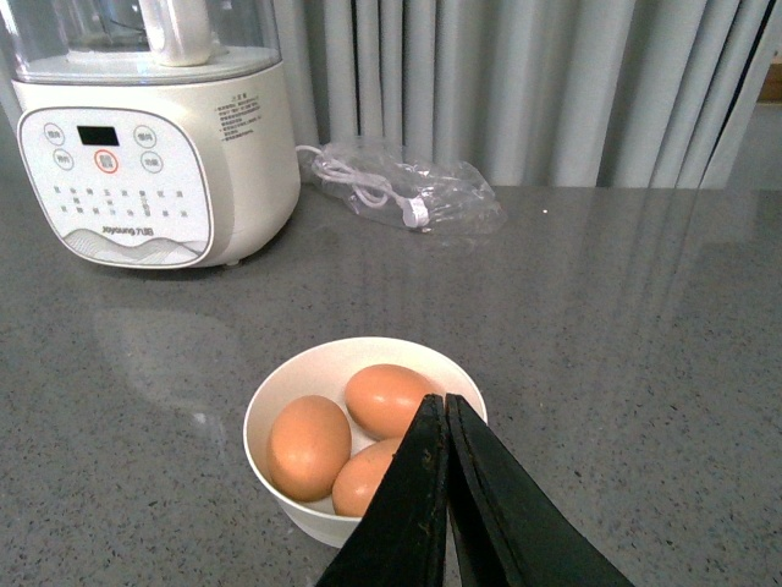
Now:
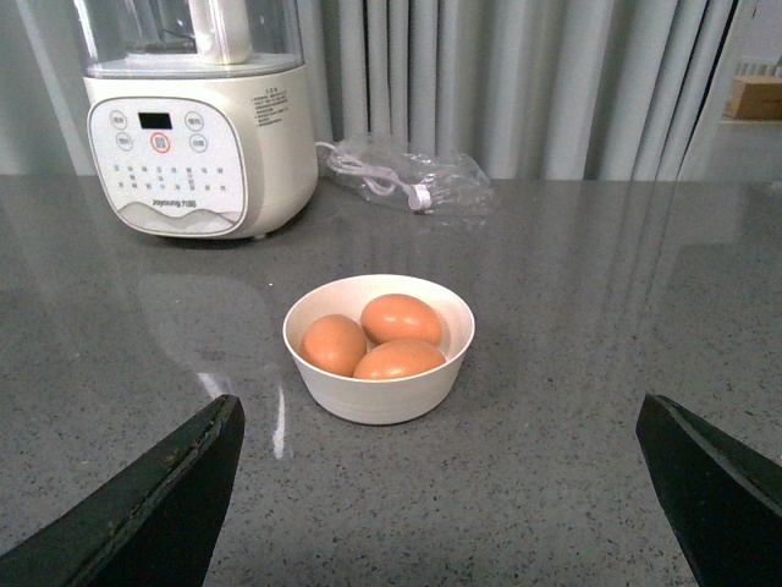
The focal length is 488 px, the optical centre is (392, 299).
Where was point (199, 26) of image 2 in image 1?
[150, 18]
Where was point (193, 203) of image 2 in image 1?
[150, 231]
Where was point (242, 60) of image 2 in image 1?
[203, 60]
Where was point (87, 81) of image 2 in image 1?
[16, 85]
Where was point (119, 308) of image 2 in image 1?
[57, 365]
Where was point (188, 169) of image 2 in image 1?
[142, 192]
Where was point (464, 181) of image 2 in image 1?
[466, 195]
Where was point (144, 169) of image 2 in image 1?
[90, 191]
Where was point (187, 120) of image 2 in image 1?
[137, 135]
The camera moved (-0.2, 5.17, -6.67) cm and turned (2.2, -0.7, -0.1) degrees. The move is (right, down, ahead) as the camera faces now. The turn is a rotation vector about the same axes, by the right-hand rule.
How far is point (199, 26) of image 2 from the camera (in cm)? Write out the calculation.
Match in image 1: (150, 18)
Lens distortion: small
Corrected for the turn = (150, 18) rotated by (-2.2, 0.7, 0.1) degrees = (163, 44)
Shift in x = 163 − 199 = -36 px
Pixels from centre = 163 − 392 = -229 px
Depth = (focal length × move right − pixels from centre × move ahead) / shift = (488 × (-0.2) − (-229) × (-6.67)) / (-36) = (-97.6 − 1527.43) / (-36) = -1625.03 / (-36) = 45.1 cm
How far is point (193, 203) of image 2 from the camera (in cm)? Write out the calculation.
Match in image 1: (150, 231)
Lens distortion: small
Corrected for the turn = (150, 231) rotated by (-2.2, 0.7, 0.1) degrees = (159, 250)
Shift in y = 250 − 203 = 47 px
Pixels from centre = 250 − 299 = -49 px
Depth = (focal length × move down − pixels from centre × move ahead) / shift = (488 × 5.17 − (-49) × (-6.67)) / 47 = (2522.96 − 326.83) / 47 = 2196.13 / 47 = 46.7 cm
